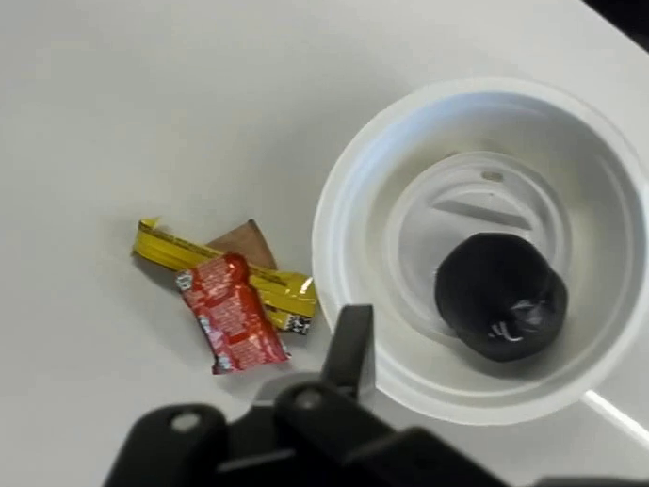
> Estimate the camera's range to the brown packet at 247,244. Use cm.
That's 35.6 centimetres.
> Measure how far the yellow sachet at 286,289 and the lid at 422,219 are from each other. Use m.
My estimate is 0.076 metres.
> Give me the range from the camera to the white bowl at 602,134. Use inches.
11.0 inches or so.
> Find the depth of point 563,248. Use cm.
Somewhere near 31.9 centimetres.
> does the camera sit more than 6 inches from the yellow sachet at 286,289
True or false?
true
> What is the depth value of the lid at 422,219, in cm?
The depth is 33.4 centimetres.
